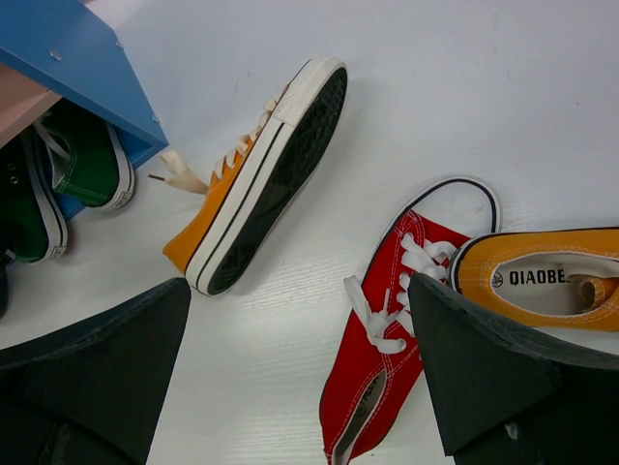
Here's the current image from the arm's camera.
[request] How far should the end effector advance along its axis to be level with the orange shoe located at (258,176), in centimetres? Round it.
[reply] 16 centimetres.
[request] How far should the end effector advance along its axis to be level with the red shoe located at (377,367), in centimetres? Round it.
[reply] 3 centimetres.
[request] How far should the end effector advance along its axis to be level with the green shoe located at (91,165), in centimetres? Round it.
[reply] 23 centimetres.
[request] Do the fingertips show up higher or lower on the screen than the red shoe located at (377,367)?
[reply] Higher.
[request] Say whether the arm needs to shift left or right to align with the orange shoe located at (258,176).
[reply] Left.
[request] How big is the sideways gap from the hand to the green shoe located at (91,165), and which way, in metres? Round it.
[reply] Left: 0.22 metres.
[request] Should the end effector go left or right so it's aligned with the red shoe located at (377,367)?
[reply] Right.
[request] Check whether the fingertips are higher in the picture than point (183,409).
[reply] Yes.
